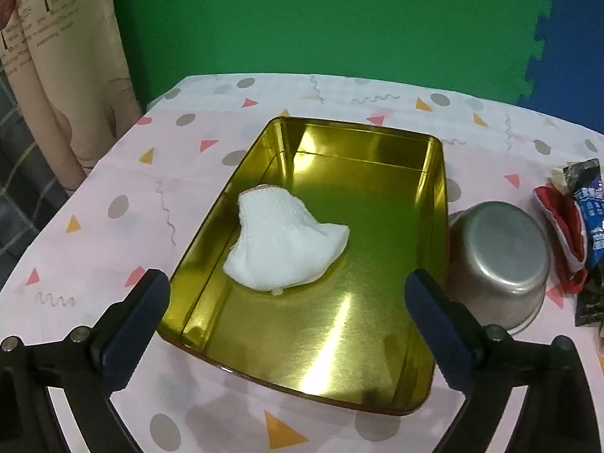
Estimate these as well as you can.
How wide is the white cloth near (282, 248), so I know how far to open the claw?
About 74 millimetres
Tell me how far into the scene the white cloth near (282, 248) sits, measured from the camera.
About 210 millimetres
For this image, determine the depth of the shiny gold rectangular tin.
About 187 millimetres
